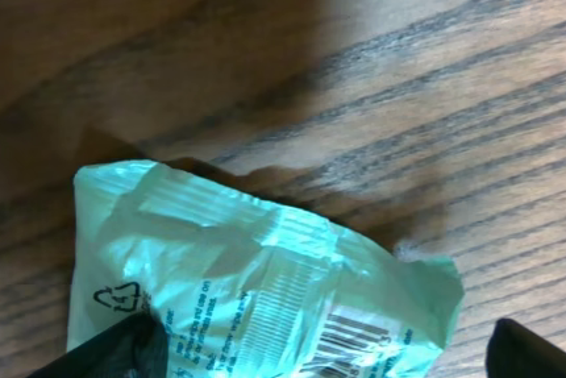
Say the depth of the green packet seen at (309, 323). No need to be exact.
85 mm
Which way and how far, horizontally and vertically, to line the fingers up with the green packet? No need to be exact.
Left 1 mm and up 10 mm
